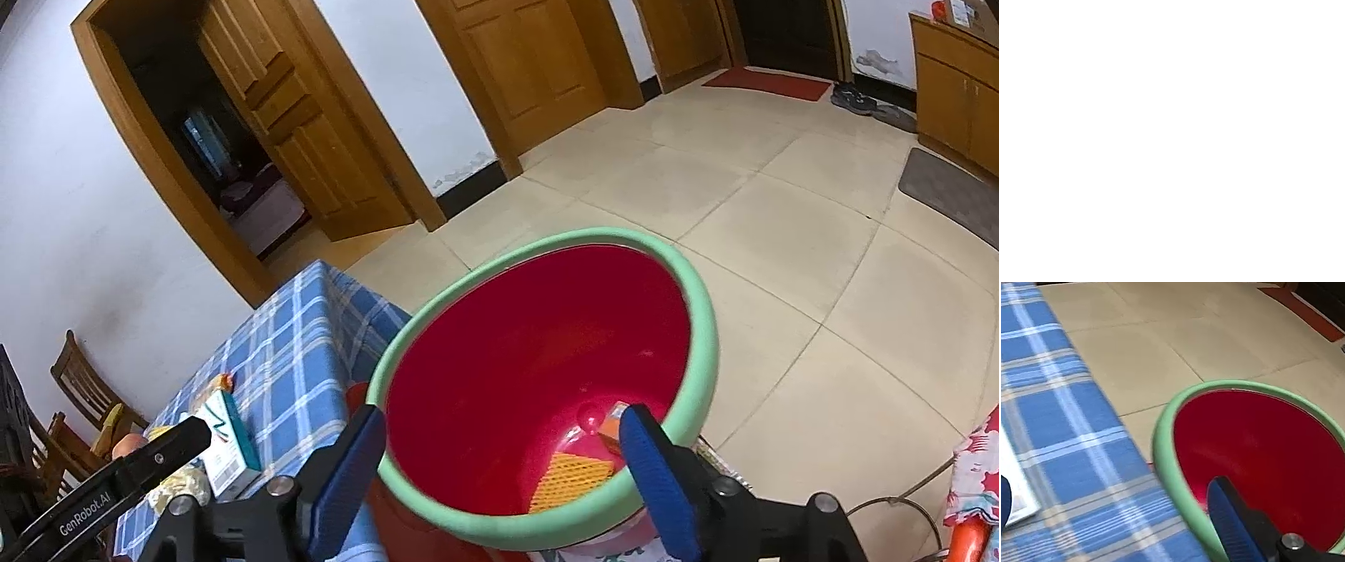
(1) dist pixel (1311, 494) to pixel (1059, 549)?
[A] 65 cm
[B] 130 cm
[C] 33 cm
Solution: C
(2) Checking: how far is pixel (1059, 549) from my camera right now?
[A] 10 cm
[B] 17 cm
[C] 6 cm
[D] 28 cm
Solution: B
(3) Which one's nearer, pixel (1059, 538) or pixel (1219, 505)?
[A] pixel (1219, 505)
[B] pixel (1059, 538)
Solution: A
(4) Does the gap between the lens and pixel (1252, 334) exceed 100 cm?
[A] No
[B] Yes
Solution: B
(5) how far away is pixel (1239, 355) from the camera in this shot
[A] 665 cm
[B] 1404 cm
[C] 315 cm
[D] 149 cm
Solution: D
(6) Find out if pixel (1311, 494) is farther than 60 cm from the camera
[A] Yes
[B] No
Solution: B
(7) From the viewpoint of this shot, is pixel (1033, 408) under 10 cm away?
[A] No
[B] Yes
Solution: A
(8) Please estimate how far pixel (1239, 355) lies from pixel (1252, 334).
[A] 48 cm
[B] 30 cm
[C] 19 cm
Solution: B
